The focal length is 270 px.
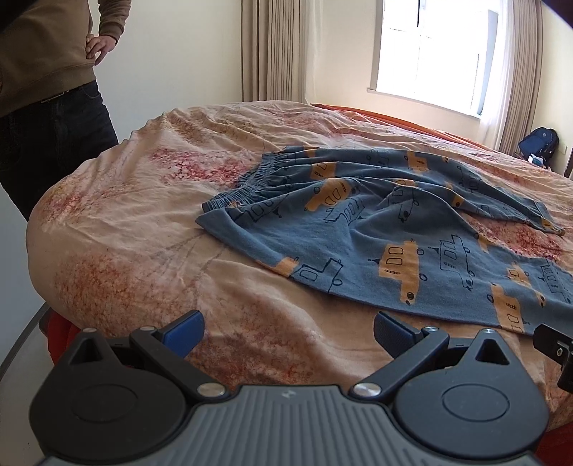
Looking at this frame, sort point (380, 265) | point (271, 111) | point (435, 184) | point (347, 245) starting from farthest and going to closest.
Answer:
point (271, 111) > point (435, 184) > point (347, 245) > point (380, 265)

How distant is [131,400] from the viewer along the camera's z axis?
4.8 cm

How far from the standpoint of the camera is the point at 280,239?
285 mm

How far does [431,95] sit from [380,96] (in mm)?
948

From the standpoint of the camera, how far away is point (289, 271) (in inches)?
9.98

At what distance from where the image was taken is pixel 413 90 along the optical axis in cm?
259.2

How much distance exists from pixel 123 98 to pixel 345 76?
6.831ft

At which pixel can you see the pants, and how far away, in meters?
[376, 229], 0.317 meters

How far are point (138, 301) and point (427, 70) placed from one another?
3620 millimetres

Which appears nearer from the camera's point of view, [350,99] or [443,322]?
[443,322]

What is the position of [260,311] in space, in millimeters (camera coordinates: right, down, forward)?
(-26, 54, 226)

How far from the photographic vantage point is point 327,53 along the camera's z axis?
83.79 inches

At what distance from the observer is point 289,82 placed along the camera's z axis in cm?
229.6

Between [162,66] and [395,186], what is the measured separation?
177.7 cm

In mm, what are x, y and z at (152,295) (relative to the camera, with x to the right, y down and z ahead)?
(-131, 44, 227)

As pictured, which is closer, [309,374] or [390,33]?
[309,374]

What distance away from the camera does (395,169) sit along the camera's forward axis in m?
0.442

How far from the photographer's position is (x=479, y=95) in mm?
2253

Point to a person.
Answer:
(46,89)

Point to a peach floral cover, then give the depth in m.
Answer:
[136, 229], 0.280 m
